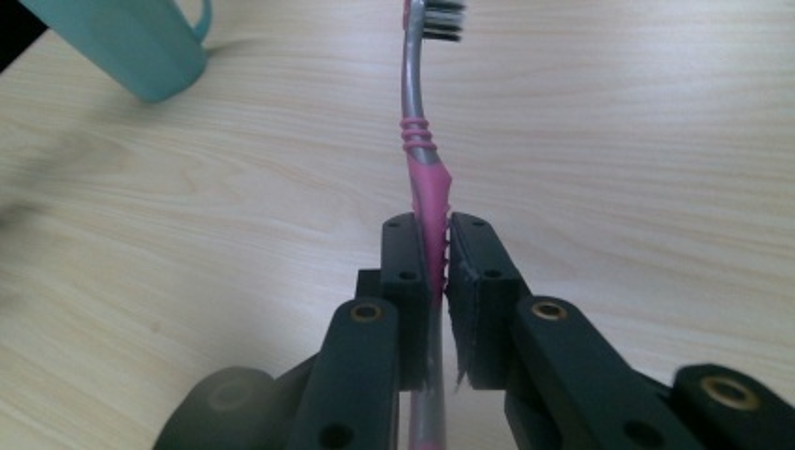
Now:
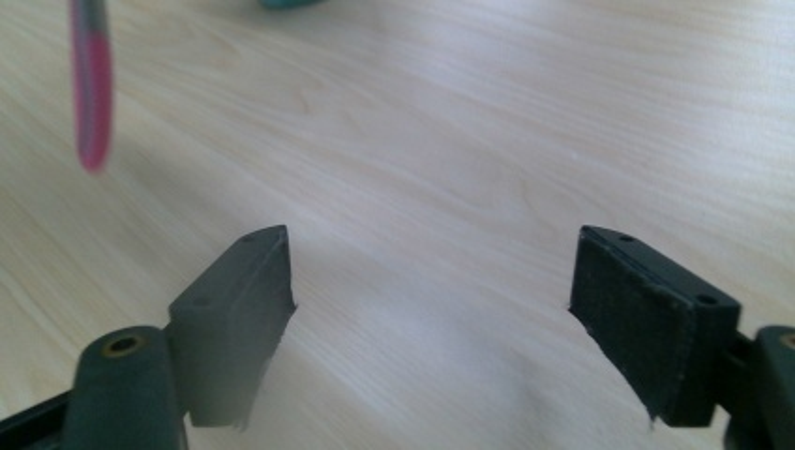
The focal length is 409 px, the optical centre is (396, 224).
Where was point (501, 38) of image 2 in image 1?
[334, 81]
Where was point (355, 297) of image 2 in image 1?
[247, 329]
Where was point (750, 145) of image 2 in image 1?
[517, 123]
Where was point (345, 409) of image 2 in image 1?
hidden
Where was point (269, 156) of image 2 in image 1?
[169, 236]
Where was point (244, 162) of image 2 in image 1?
[151, 246]
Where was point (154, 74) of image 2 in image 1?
[67, 190]
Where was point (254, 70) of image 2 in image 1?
[146, 165]
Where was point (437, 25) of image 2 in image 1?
[284, 82]
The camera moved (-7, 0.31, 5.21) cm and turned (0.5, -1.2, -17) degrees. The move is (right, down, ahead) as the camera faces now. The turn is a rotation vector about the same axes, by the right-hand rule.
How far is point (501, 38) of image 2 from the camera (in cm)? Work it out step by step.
Match in image 1: (334, 81)
Lens distortion: small
Corrected for the turn = (334, 81) rotated by (-0.5, 1.2, 17) degrees = (387, 75)
Shift in x = 387 - 501 = -114 px
Pixels from centre = 387 - 396 = -9 px
Depth = (focal length * move right - pixels from centre * move ahead) / shift = (409 * (-7) - (-9) * 5.21) / (-114) = (-2863 - (-46.89)) / (-114) = -2816.11 / (-114) = 24.7 cm
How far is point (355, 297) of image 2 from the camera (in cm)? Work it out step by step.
Match in image 1: (247, 329)
Lens distortion: small
Corrected for the turn = (247, 329) rotated by (-0.5, 1.2, 17) degrees = (232, 285)
Shift in x = 232 - 355 = -123 px
Pixels from centre = 232 - 396 = -164 px
Depth = (focal length * move right - pixels from centre * move ahead) / shift = (409 * (-7) - (-164) * 5.21) / (-123) = (-2863 - (-854.44)) / (-123) = -2008.56 / (-123) = 16.3 cm
